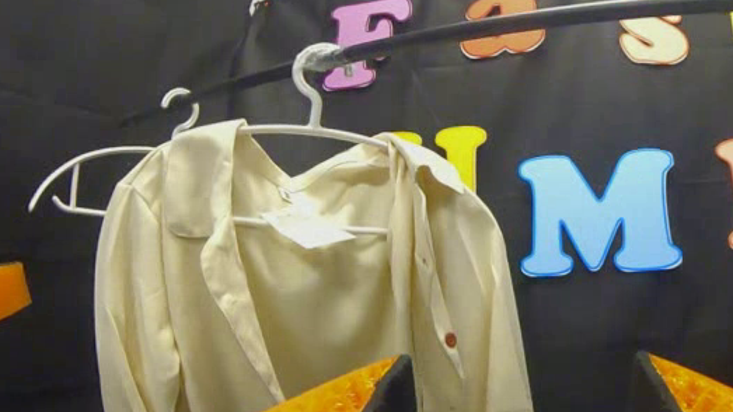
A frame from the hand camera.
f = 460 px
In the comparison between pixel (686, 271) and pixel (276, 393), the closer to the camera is pixel (276, 393).
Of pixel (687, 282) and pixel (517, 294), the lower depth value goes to pixel (687, 282).
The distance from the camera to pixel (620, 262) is 81 cm.
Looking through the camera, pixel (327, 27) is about 133 cm away.
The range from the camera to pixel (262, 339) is 37 cm.
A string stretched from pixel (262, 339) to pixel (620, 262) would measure 75 cm.
